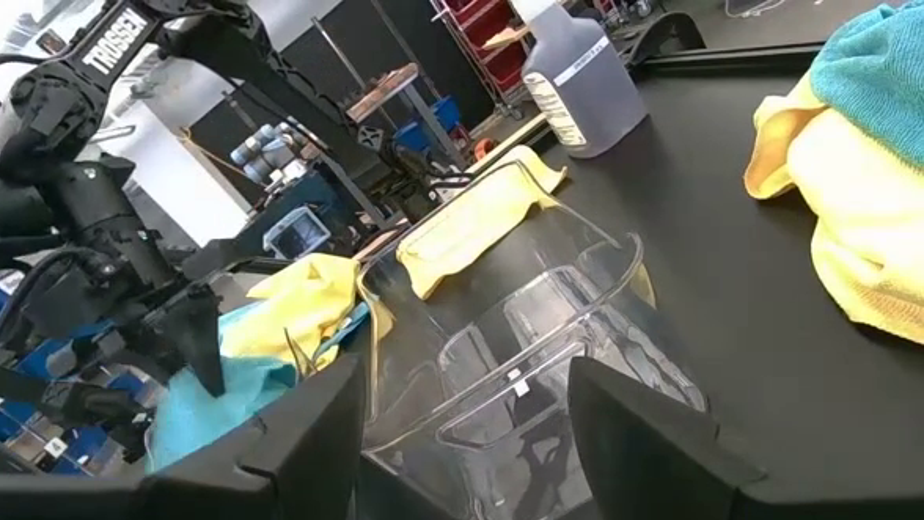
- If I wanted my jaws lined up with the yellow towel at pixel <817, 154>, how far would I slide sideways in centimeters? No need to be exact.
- 23 cm to the right
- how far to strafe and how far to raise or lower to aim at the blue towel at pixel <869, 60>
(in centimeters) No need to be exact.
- 25 cm to the right; 8 cm up
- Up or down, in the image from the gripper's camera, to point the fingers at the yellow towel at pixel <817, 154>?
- Up
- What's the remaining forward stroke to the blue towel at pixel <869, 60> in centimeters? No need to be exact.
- 22 cm
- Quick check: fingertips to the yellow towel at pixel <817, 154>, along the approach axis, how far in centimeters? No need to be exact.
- 21 cm
